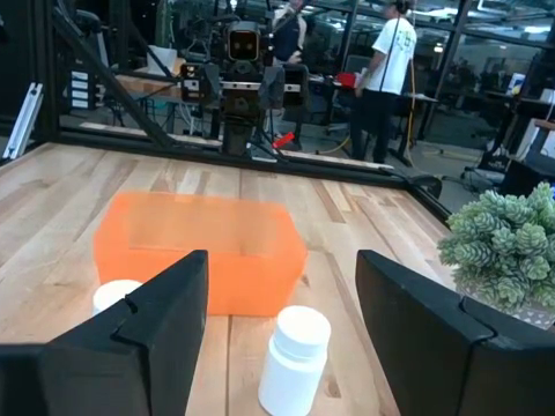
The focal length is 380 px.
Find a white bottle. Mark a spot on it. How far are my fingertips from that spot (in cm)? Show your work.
Where the fingertips would meet: at (291, 271), depth ≈ 10.9 cm
White bottle: at (297, 344), depth ≈ 23.1 cm
Ahead = object depth − fingertip depth = 23.1 − 10.9 = 12.2 cm
Right of the fingertips ≈ 1.6 cm
Down from the fingertips ≈ 6.6 cm
Distance = √(ahead² + right² + down²) = √(12.2² + 1.6² + 6.6²) = 14.0 cm
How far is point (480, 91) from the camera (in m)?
3.846
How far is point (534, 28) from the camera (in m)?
3.715
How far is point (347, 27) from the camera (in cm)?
374.5
